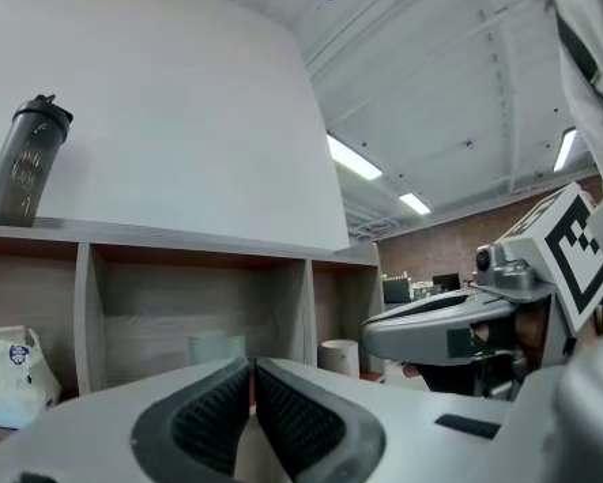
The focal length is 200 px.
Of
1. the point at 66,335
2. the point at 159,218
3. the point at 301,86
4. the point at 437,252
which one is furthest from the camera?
the point at 437,252

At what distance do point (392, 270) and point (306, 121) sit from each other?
5070mm

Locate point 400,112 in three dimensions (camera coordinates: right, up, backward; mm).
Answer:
(1113, 1374, -2033)

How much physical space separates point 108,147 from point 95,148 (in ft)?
0.076

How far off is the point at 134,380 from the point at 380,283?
544 millimetres

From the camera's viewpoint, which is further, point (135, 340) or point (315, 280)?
point (315, 280)

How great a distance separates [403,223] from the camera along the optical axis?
5.012 m

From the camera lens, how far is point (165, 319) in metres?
0.267

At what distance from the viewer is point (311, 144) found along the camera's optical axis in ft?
2.322

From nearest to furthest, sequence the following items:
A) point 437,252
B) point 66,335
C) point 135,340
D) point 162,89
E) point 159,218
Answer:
point 66,335
point 135,340
point 159,218
point 162,89
point 437,252

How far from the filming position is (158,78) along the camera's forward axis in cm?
35.8

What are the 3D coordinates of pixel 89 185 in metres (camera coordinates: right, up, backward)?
(-0.340, 0.104, -0.222)

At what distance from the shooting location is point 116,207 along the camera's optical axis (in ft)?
0.822

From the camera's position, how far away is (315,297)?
508 mm

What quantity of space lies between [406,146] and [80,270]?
3168mm

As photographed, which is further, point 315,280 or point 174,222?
point 315,280

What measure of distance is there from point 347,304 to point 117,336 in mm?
522

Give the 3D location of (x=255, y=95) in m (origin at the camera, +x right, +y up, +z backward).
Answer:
(-0.126, 0.473, -0.583)

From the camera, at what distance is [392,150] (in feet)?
8.614

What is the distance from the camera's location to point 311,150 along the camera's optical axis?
69.5 centimetres

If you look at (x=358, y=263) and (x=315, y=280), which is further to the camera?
(x=315, y=280)

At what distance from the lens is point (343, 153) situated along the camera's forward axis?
1905mm

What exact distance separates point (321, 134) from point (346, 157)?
128.9 centimetres
